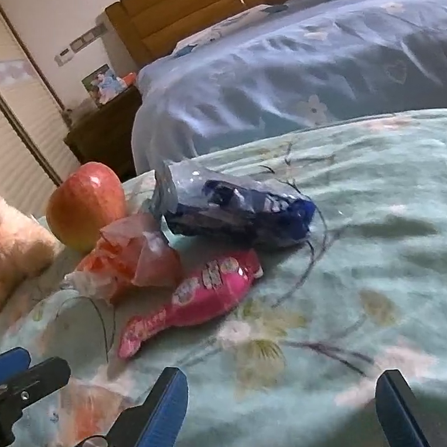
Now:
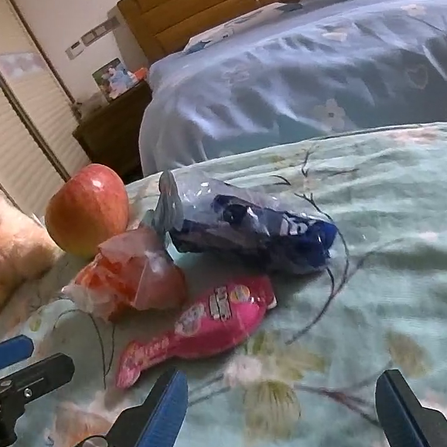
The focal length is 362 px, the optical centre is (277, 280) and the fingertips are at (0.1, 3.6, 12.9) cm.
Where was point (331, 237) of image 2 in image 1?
[310, 213]
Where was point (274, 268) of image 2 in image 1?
[260, 241]
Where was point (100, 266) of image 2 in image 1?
[102, 250]
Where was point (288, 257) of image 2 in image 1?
[272, 231]
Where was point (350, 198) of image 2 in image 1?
[328, 181]
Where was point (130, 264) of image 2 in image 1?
[130, 246]
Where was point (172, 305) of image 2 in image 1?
[168, 284]
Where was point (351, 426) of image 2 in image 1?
[330, 371]
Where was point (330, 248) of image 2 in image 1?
[309, 223]
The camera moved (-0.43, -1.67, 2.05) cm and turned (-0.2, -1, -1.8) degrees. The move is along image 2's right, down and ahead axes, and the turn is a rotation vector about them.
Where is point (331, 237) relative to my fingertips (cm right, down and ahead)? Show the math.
Same point in image 1: (310, 213)
Lens distortion: small
Corrected for the turn = (310, 213) rotated by (0.2, 1, 1.8) degrees = (319, 213)
Parallax in y = 213 - 237 = -24 px
Pixels from centre = 213 - 280 = -67 px
Depth = (focal length × move down - pixels from centre × move ahead) / parallax = (362 × (-1.67) - (-67) × 2.05) / (-24) = (-604.54 - (-137.35)) / (-24) = -467.19 / (-24) = 19.5 cm
Right of the camera = (x - centre x) × depth / focal length = (331 - 277) × 19.5 / 362 = 2.9 cm
Down from the camera = (y - centre y) × depth / focal length = (237 - 280) × 19.5 / 362 = -2.3 cm
Offset = (right, down, depth) - fingertips = (2.9, -2.3, 19.5) - (0.1, 3.6, 12.9) = (2.8, -5.9, 6.6) cm
Would closing now pinch that exact spot? no
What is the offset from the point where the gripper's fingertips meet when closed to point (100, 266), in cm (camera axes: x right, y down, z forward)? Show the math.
Same point in image 1: (102, 250)
Lens distortion: too large to triangulate
Estimated depth ≈ 20.5 cm
Right of the camera ≈ -11.0 cm
Down from the camera ≈ -0.8 cm
Offset = (right, down, depth) - fingertips = (-11.0, -0.8, 20.5) - (0.1, 3.6, 12.9) = (-11.1, -4.4, 7.6) cm
Would closing now pinch that exact spot? no
